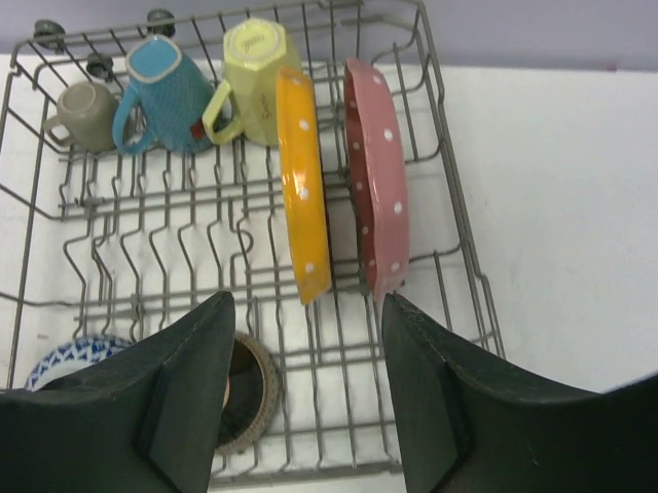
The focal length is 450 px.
Q: Going 8 centimeters along the direction the fingers point: short of the pink plate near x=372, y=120 still?
A: Yes.
Q: The pink plate right of the gripper?
A: Yes.
Q: Tell me which way, left or right, the TCP should go for the blue-white bowl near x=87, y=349. Answer in a sentence.
A: The side of the gripper that the blue-white bowl is on is the left.
